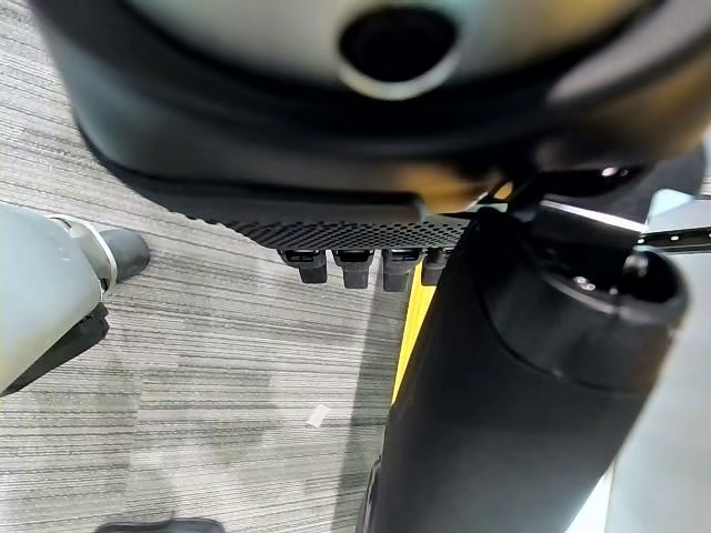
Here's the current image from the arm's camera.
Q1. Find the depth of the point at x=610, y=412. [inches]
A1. 2.4 in

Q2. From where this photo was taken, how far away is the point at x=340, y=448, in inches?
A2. 24.9 in

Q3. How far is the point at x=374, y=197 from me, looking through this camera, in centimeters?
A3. 6.4 cm

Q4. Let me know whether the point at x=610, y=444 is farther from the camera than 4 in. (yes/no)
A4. no

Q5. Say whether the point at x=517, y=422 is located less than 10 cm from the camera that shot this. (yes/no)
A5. yes

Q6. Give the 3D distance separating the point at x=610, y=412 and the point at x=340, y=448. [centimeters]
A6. 65.0 cm

